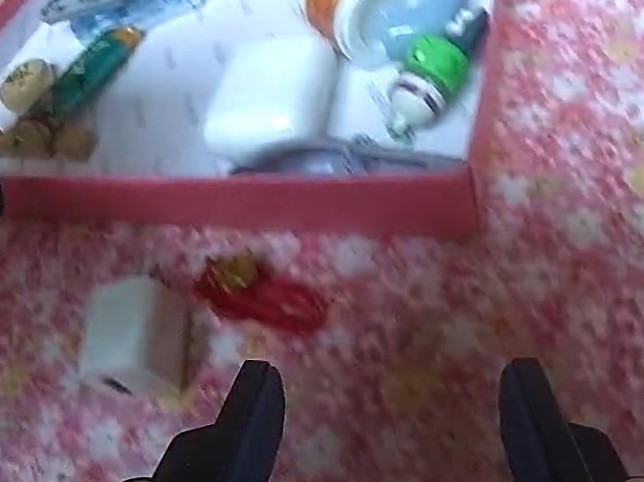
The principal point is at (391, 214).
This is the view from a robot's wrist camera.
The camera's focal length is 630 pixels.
Using the camera axes x right, y forward, z up, what are the x, y, z coordinates of the red trinket in cm? -> -3.9, 17.8, -2.3
